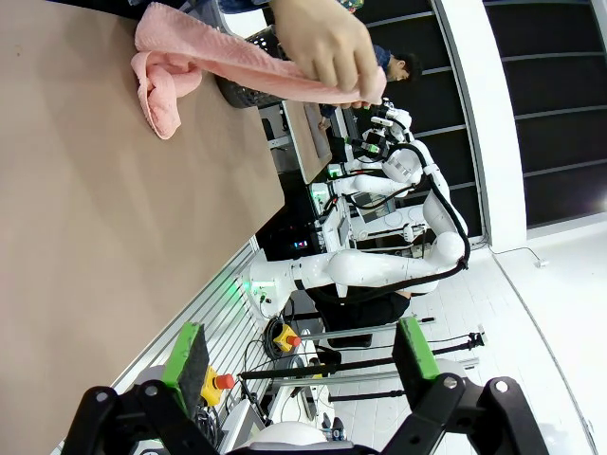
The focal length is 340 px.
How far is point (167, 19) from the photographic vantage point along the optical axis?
0.52 meters

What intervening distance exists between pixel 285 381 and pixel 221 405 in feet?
1.05

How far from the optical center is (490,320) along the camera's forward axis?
286.7cm

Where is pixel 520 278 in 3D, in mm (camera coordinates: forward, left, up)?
(3279, -2416, -503)

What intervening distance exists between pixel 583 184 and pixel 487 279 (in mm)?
2299

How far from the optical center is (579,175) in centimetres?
377.1

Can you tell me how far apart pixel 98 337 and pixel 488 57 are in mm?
4920

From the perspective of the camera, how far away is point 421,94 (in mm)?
4334

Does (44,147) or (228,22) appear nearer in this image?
(44,147)

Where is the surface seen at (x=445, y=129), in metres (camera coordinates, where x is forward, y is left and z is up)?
(4.364, -1.981, 1.438)

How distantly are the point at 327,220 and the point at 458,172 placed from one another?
3049 millimetres

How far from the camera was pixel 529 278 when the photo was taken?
3208 millimetres

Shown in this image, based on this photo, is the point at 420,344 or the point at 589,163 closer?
the point at 420,344

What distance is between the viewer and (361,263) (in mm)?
1071

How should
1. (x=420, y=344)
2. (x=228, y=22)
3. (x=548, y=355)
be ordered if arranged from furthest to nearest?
(x=548, y=355) → (x=228, y=22) → (x=420, y=344)

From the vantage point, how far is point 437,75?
13.712 ft

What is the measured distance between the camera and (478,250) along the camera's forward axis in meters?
4.39
